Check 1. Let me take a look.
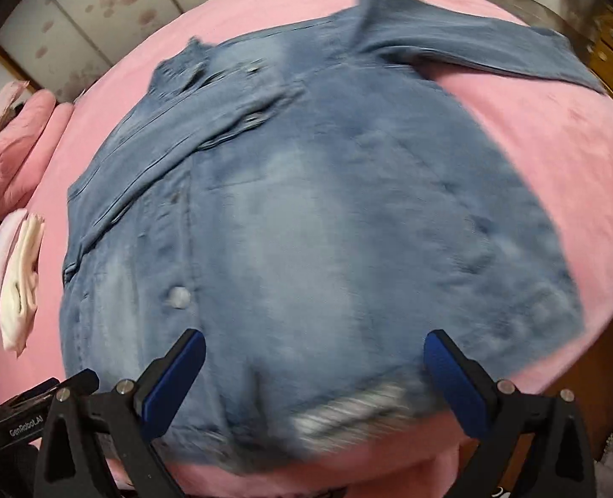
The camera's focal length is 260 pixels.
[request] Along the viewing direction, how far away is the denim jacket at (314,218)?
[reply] The camera depth at the denim jacket at (314,218) is 0.176m.
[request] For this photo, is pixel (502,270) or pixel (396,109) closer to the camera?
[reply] Between pixel (396,109) and pixel (502,270), the nearer to the camera turns out to be pixel (502,270).
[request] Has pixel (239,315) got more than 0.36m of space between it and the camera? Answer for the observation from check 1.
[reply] No.
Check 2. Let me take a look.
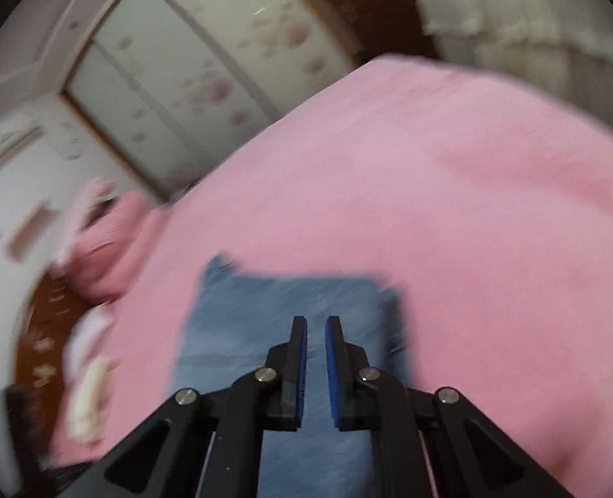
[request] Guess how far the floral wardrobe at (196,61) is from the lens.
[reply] From where the picture was taken, the floral wardrobe at (196,61) is about 1.447m away.
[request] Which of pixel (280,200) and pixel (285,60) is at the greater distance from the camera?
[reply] Between pixel (285,60) and pixel (280,200), the one that lies farther from the camera is pixel (285,60).
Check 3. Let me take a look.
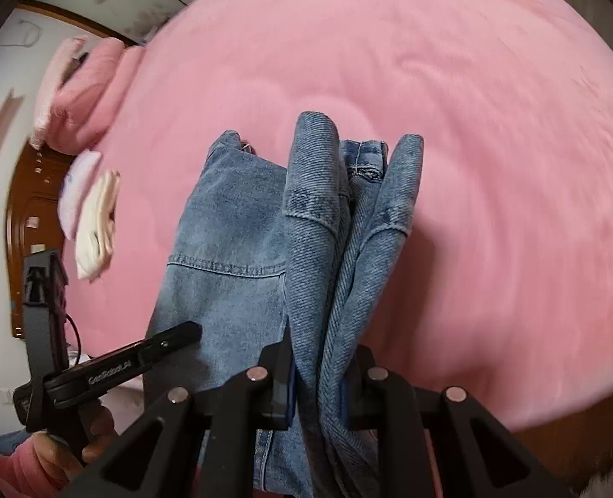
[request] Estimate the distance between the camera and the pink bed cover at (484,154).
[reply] The camera sees the pink bed cover at (484,154) at a depth of 0.211m.
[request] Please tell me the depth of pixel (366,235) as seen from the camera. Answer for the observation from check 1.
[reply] Pixel (366,235) sits 0.161m from the camera.
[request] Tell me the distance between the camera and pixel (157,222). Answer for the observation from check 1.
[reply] The depth of pixel (157,222) is 0.229m.
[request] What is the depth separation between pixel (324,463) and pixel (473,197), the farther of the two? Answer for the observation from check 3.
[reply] Along the optical axis, pixel (473,197) is offset behind pixel (324,463) by 0.132m.
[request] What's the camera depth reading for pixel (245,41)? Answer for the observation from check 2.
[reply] Pixel (245,41) is at a depth of 1.395m.
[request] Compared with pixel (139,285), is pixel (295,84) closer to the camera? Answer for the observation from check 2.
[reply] No.
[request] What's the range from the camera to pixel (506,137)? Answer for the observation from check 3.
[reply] The distance from the camera to pixel (506,137) is 0.197m.
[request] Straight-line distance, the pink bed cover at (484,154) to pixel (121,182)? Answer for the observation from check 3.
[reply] A string stretched from the pink bed cover at (484,154) to pixel (121,182) would measure 0.848m.
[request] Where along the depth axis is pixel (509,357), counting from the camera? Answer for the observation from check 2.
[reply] Pixel (509,357) lies at roughly 0.138m from the camera.
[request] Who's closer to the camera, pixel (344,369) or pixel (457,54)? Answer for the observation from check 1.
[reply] When pixel (344,369) and pixel (457,54) are compared by distance to the camera, the closer is pixel (344,369).
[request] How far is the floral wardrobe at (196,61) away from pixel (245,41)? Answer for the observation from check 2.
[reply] The real-world distance between the floral wardrobe at (196,61) and pixel (245,41) is approximately 0.398m.
